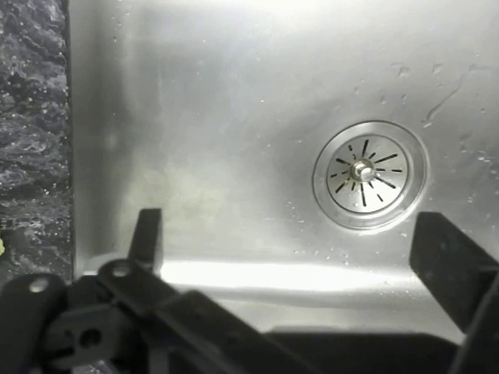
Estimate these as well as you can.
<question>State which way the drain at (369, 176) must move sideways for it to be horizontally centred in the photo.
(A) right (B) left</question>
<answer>B</answer>
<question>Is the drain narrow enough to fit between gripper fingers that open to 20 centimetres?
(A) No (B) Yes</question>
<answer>B</answer>
